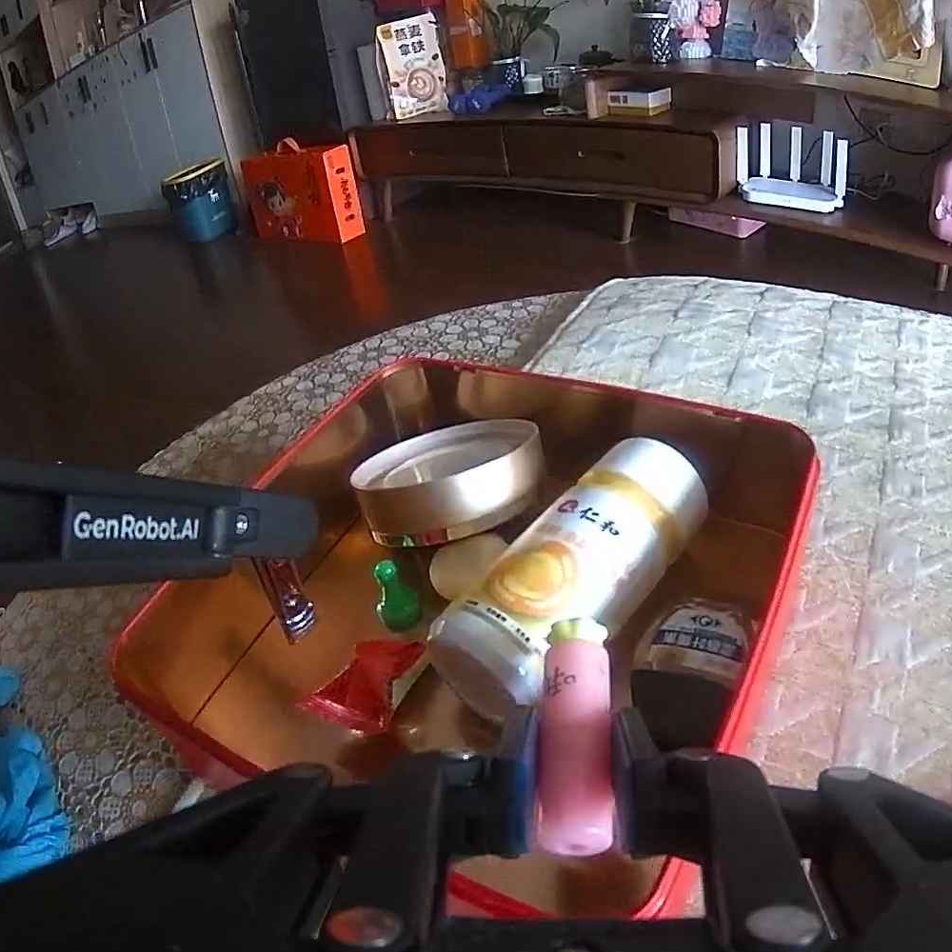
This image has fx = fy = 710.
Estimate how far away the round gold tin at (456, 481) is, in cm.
26.2
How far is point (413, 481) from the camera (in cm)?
25.7
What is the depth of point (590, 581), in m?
0.212
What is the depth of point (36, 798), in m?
0.200
